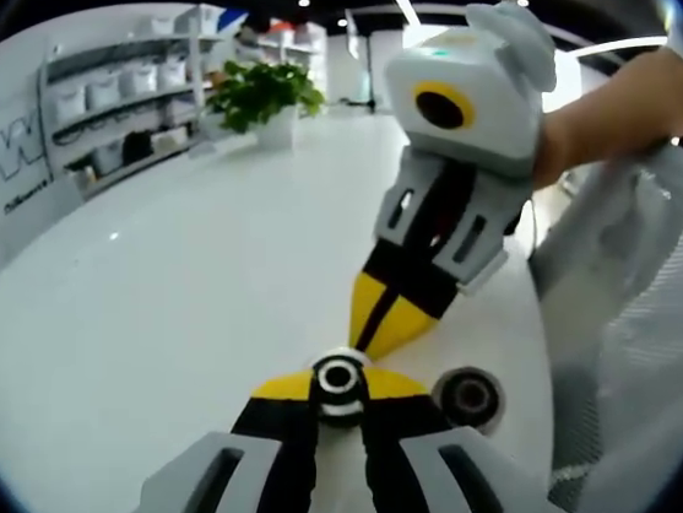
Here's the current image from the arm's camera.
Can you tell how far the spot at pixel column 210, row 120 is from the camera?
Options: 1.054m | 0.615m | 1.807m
1.054m
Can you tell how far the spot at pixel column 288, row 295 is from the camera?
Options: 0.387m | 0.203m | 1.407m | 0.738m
0.203m
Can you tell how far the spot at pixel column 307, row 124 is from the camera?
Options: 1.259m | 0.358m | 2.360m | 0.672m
1.259m
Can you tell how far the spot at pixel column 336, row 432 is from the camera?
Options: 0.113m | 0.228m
0.113m
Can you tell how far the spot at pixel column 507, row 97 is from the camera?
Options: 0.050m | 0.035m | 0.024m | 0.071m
0.071m
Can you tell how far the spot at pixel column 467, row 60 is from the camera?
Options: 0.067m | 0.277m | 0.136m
0.067m
